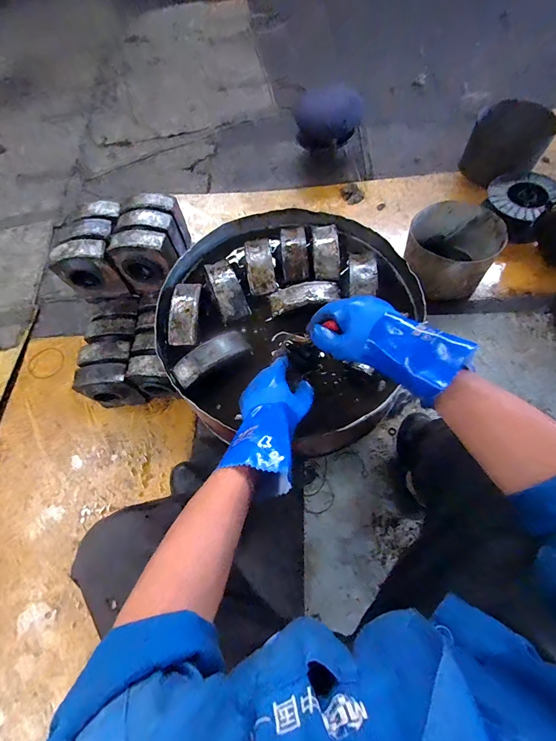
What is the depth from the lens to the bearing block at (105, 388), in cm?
103.6
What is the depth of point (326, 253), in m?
0.768
